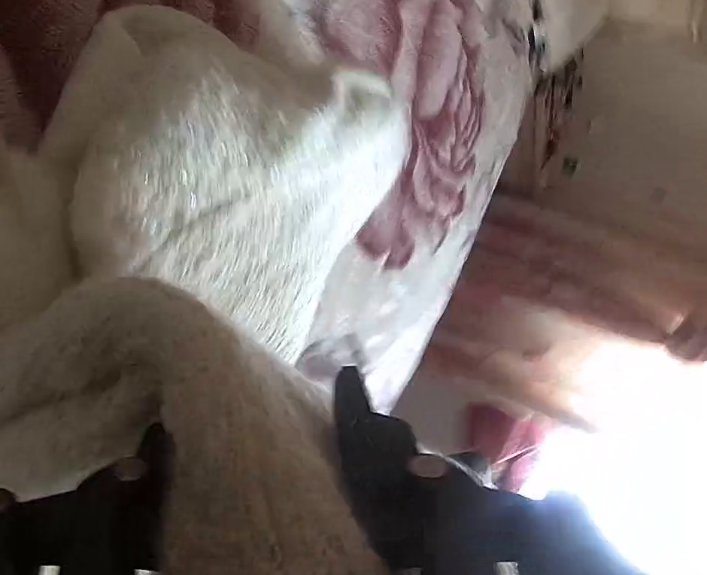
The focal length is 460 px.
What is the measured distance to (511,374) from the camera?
1.45m

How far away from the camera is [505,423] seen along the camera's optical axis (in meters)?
1.42

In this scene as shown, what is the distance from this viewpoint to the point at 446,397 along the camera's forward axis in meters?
1.56

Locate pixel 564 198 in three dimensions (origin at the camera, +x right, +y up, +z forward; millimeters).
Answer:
(864, 340, 1714)

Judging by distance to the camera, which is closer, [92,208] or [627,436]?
[92,208]

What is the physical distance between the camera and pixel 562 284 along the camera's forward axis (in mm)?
1472

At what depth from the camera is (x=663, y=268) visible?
1.42 meters

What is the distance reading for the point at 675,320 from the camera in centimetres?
128.2

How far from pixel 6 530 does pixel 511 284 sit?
161.5cm

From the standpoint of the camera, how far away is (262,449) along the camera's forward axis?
88 millimetres

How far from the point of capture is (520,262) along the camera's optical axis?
1570mm

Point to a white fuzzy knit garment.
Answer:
(225, 192)

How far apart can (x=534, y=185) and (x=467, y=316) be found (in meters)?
0.54

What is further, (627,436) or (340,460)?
(627,436)

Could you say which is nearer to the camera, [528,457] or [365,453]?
[365,453]

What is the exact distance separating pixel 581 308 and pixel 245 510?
1.55 meters

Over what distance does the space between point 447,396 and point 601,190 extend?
106.9 centimetres

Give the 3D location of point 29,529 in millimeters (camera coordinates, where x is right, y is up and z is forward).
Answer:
(-57, -47, 62)

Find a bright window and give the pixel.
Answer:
(668, 463)
